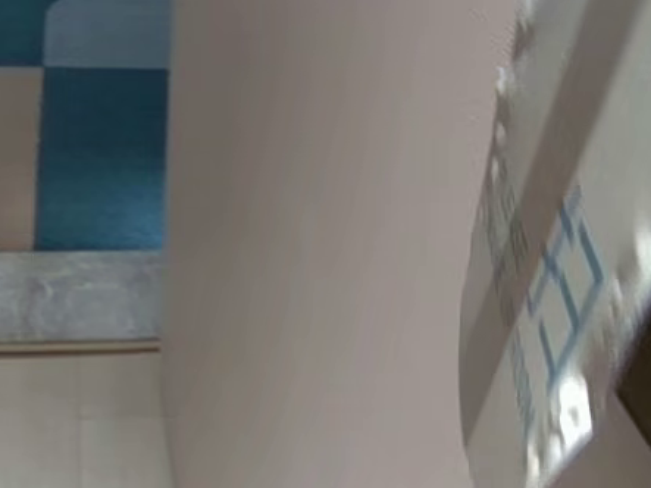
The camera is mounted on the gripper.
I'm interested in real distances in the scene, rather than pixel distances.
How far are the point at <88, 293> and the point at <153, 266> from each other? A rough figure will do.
About 0.1 metres.
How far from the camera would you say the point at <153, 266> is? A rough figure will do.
About 1.5 metres.
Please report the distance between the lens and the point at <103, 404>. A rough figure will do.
About 1.3 metres.
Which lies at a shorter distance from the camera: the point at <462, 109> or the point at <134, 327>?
The point at <462, 109>.
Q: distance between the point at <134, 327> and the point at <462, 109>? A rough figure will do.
About 1.1 metres.
